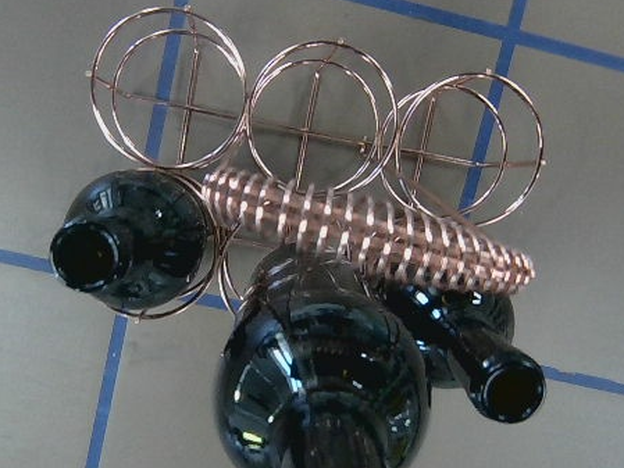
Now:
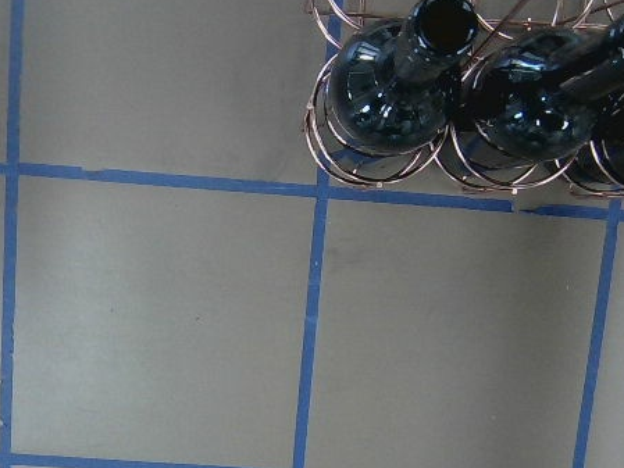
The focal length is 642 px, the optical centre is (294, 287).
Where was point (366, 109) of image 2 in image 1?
hidden
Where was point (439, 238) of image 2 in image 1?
hidden
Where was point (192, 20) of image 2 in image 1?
[6, 86]
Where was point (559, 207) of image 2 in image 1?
hidden
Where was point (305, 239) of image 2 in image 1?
[105, 328]
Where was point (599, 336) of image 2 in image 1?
hidden
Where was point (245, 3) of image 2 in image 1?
[65, 77]
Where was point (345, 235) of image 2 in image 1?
[147, 330]
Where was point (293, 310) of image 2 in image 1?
[86, 398]
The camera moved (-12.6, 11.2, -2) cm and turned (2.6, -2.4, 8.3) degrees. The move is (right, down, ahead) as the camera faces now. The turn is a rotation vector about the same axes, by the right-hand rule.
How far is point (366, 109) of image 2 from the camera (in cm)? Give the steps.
Match in image 1: hidden, so can't triangulate
Estimated depth ~ 34.1 cm
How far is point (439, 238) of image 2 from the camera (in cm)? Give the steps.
Match in image 1: hidden, so can't triangulate
Estimated depth ~ 52.1 cm
